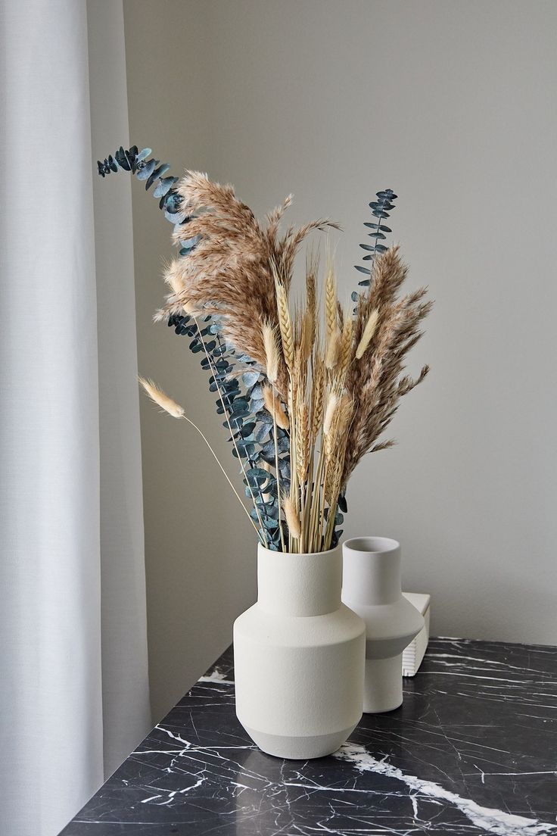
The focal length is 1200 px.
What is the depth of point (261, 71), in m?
1.627
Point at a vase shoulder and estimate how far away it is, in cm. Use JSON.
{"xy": [299, 627], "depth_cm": 118.2}
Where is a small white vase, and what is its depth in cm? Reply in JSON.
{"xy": [299, 657], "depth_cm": 116.7}
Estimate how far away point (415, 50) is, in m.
1.567
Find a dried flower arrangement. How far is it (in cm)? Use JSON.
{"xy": [282, 347], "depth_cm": 116.1}
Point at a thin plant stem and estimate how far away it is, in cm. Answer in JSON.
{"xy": [277, 468], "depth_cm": 117.7}
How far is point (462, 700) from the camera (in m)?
1.353
